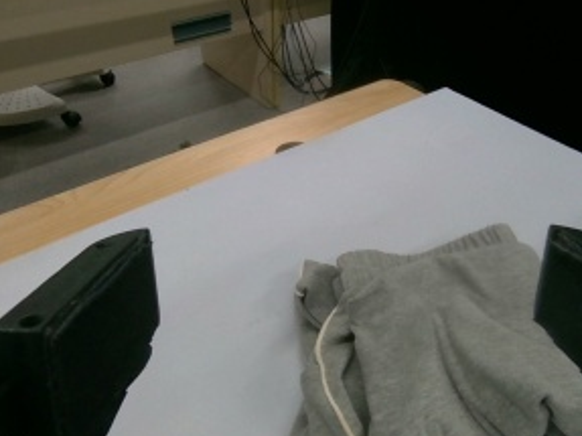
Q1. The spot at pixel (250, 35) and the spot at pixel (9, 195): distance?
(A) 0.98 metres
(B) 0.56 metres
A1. A

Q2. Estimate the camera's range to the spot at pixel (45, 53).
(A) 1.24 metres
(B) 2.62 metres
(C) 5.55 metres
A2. A

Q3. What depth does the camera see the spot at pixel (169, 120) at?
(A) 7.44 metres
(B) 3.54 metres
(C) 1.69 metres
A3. C

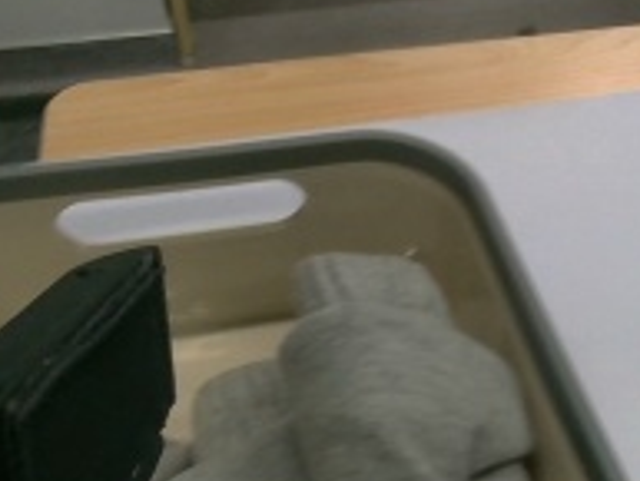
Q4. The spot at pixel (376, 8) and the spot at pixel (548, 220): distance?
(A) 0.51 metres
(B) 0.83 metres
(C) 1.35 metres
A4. C

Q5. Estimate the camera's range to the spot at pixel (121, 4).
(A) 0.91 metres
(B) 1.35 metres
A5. B

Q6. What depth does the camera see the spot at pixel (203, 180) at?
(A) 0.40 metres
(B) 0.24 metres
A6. B

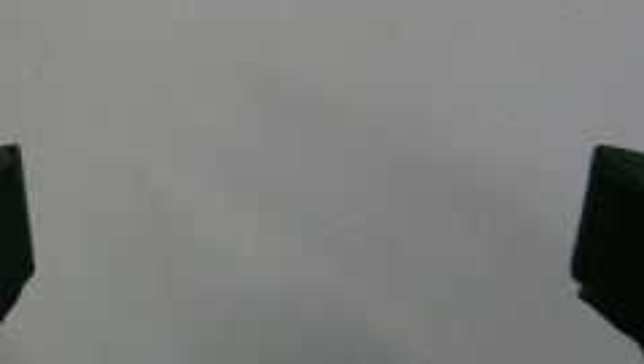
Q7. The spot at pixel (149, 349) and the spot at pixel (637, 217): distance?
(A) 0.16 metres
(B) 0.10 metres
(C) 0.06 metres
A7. B

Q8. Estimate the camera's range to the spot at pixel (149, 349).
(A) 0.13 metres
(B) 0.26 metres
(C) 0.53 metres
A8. A

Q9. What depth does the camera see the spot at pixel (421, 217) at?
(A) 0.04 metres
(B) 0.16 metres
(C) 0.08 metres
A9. B

